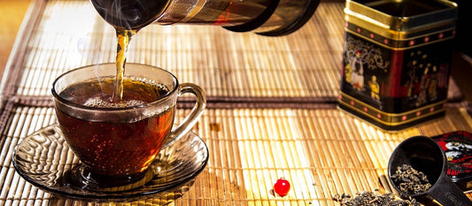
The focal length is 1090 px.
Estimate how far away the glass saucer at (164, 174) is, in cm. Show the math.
Opposite edges: (12, 155), (206, 165)
Actual size ≈ 14.4 cm
Apparent size = √((206 - 12)² + (165 - 155)²) = 194 px
Distance from the camera = focal length · actual size / apparent size = 1090 · 14.4 / 194 = 80.9 cm
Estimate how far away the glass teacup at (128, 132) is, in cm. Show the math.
Opposite edges: (54, 103), (206, 103)
Actual size ≈ 11.0 cm
Apparent size = 206 - 54 = 152 px
Distance from the camera = focal length · actual size / apparent size = 1090 · 11.0 / 152 = 78.9 cm
